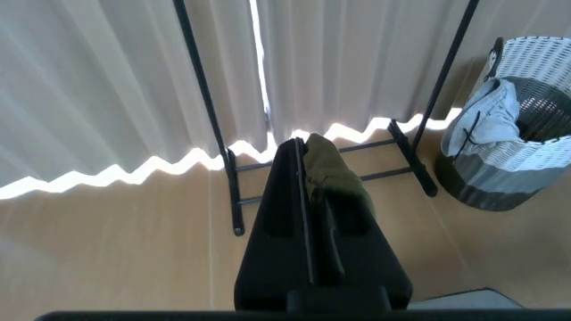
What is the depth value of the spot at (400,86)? ~47in.
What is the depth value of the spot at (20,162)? ~46in.
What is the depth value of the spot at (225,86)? ~43in.
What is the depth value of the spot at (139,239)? ~43in.
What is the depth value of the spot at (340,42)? ~40in.
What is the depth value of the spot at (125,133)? ~45in.
